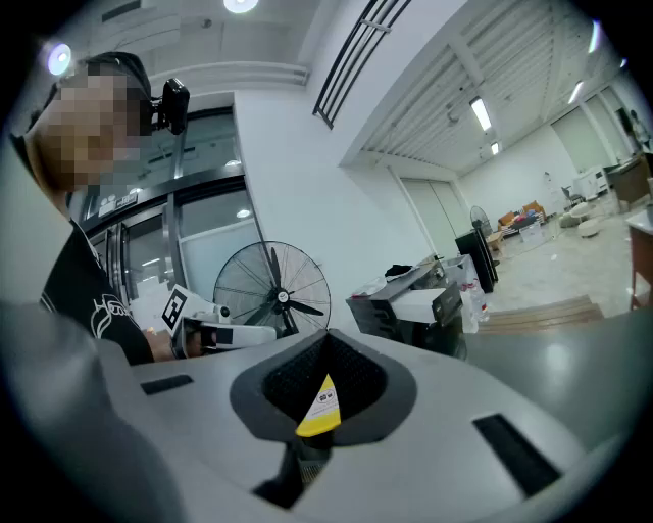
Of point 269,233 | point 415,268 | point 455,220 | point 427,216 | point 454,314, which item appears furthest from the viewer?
point 455,220

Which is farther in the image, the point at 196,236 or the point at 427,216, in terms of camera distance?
the point at 427,216

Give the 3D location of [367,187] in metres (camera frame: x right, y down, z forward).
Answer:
(0.570, -1.006, 2.084)

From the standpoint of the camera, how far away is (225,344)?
15.4 cm

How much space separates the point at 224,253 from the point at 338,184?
158.0 centimetres

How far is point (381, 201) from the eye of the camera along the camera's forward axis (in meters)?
2.109

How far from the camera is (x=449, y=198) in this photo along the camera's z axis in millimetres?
3754

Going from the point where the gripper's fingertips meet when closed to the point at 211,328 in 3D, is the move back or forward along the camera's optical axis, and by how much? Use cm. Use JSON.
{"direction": "forward", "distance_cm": 5.3}

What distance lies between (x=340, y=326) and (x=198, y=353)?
1.374 meters

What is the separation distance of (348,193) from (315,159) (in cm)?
63.7

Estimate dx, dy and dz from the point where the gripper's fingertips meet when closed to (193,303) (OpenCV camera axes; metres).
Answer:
(-0.193, 0.017, 0.073)

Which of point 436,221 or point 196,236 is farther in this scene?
point 436,221

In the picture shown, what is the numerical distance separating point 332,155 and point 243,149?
119.8 centimetres

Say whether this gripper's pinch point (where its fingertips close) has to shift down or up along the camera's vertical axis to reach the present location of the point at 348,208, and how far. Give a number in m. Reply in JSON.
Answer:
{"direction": "up", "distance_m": 0.636}

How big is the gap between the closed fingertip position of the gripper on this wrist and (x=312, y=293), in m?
1.063

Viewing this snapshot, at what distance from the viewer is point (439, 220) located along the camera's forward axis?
3.105m

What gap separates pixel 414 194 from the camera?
9.661 feet

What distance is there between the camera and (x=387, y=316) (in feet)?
2.594

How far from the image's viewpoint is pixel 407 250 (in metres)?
2.039

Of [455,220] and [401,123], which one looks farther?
[455,220]

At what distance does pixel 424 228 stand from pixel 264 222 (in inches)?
95.71

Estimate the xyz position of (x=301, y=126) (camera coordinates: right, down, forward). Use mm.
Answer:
(-416, -2019, 1939)

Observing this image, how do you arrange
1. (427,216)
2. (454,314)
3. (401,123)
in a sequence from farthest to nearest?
1. (427,216)
2. (401,123)
3. (454,314)

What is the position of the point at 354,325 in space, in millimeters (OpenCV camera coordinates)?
(258, 678, 1437)

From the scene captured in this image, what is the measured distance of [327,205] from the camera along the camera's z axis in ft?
5.588

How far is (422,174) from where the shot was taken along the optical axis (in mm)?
3238

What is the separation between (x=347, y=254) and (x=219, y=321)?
4.855 feet
